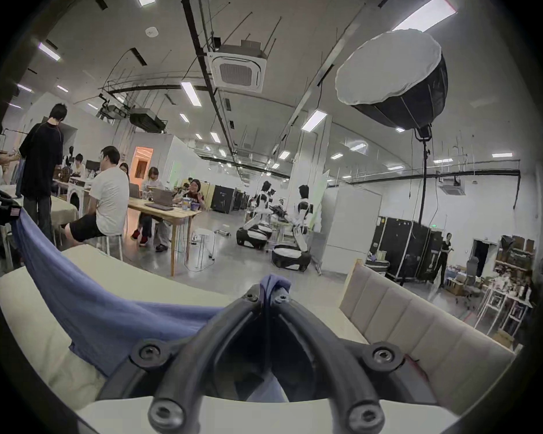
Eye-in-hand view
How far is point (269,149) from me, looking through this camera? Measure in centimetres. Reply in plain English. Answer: Point (269,149) appears at a camera distance of 803.9 centimetres.
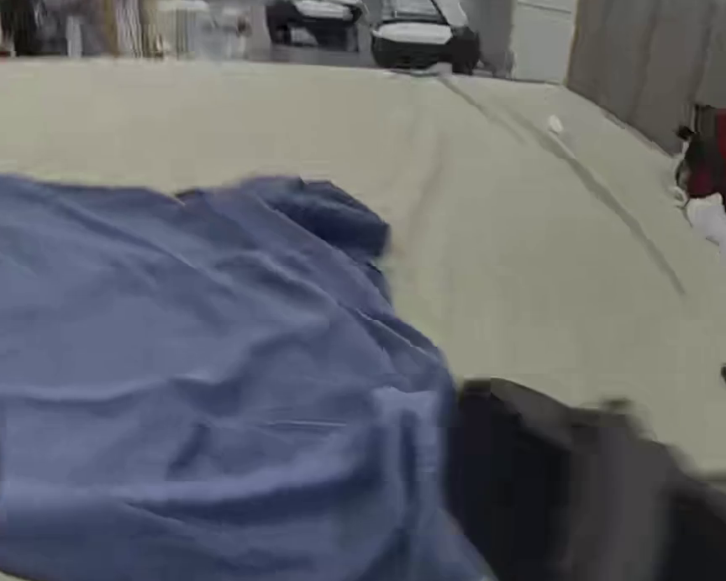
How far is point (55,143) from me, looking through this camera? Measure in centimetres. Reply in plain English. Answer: Point (55,143) appears at a camera distance of 55.2 centimetres.
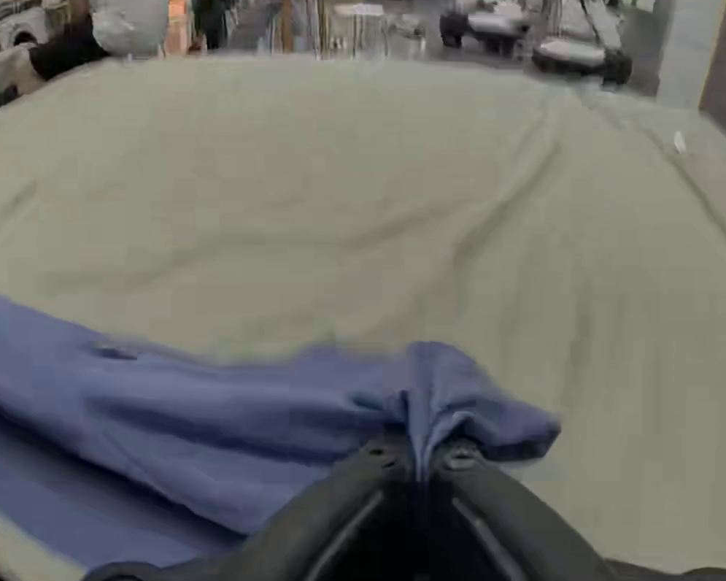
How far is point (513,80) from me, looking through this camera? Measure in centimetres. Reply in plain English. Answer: Point (513,80) appears at a camera distance of 84.0 centimetres.
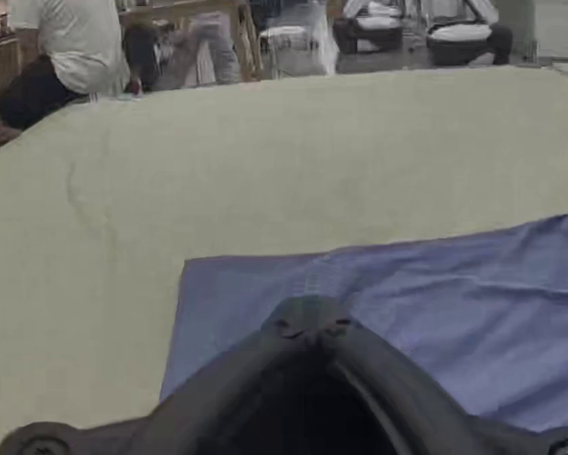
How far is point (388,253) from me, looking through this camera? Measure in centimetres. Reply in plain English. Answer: Point (388,253) appears at a camera distance of 38.6 centimetres.
